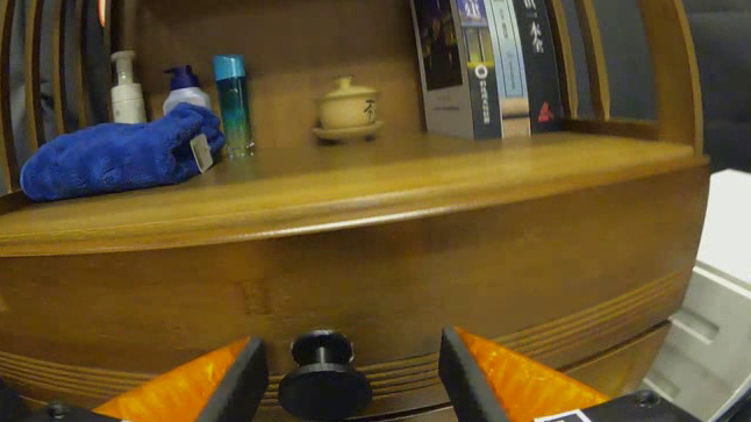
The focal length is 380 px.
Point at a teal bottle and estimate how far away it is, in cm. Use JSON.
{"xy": [233, 105], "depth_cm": 46.2}
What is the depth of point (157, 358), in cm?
17.9
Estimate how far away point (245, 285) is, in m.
0.174
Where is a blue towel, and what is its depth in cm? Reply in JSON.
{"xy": [117, 156], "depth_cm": 27.0}
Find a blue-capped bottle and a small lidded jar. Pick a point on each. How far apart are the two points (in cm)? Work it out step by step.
Blue-capped bottle: pixel (186, 87), depth ≈ 45.1 cm
Small lidded jar: pixel (347, 109), depth ≈ 43.3 cm
Gap across the image ≈ 21.5 cm
Depth gap = 45.1 - 43.3 = 1.8 cm
Total distance = √(gap across the image² + depth gap²) = √(21.5² + 1.8²) = 21.6 cm
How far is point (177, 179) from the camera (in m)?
0.289
